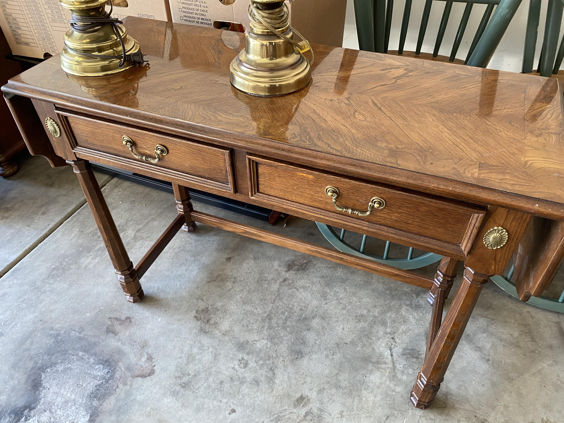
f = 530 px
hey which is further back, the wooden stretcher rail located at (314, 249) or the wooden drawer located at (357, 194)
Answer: The wooden stretcher rail
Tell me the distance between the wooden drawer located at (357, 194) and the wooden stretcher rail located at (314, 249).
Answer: 565 millimeters
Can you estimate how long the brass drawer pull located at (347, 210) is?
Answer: 114 millimeters
